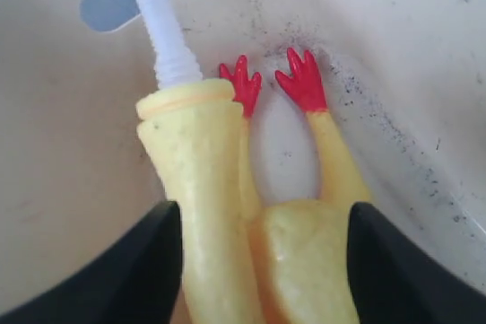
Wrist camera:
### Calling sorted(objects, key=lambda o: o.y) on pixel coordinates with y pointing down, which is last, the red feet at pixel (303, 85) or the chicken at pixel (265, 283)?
the chicken

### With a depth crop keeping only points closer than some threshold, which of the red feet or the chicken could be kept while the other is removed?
the chicken

